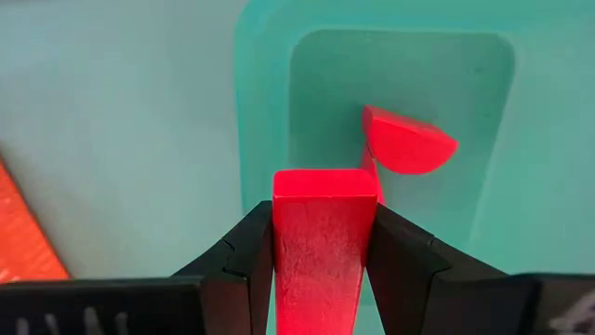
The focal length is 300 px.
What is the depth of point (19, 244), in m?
0.179
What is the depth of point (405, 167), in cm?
13.3
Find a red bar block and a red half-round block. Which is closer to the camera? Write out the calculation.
Red bar block: pixel (321, 251), depth ~ 9.3 cm
Red half-round block: pixel (408, 142), depth ~ 13.0 cm
Compare the depths: 9.3 < 13.0
Answer: red bar block
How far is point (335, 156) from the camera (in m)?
0.166
